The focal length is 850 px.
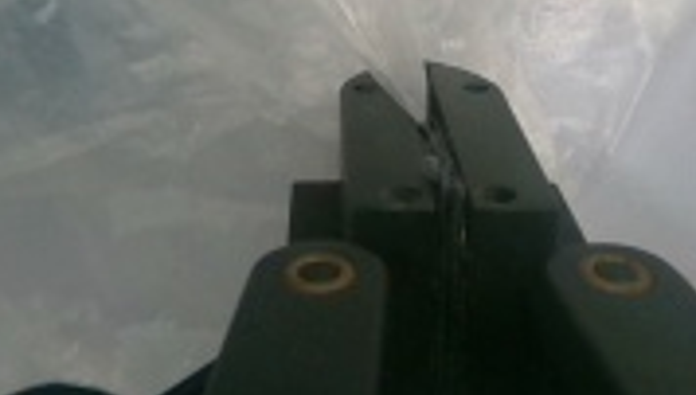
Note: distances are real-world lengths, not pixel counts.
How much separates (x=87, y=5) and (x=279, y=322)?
2.41 inches

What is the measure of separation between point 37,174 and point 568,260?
0.192 ft

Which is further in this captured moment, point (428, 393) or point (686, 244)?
point (686, 244)

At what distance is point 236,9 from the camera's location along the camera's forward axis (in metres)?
0.11

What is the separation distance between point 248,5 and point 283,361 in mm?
59

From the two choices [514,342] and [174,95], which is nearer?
[514,342]

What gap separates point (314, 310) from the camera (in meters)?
0.07

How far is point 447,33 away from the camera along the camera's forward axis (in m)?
0.11

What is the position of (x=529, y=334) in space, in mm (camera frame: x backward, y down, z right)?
(-80, 12, 16)

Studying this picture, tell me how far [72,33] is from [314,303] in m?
0.06

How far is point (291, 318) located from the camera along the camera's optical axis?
0.07 m

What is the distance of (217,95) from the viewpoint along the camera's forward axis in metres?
0.10

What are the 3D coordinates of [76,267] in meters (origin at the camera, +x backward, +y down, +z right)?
(-0.092, 0.007, -0.029)

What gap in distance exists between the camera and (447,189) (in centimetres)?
8.3

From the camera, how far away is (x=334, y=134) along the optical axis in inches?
3.88

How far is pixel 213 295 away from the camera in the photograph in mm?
92

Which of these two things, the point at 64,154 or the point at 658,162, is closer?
the point at 64,154

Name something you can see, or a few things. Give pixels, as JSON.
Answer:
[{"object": "film", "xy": [1, 48]}]
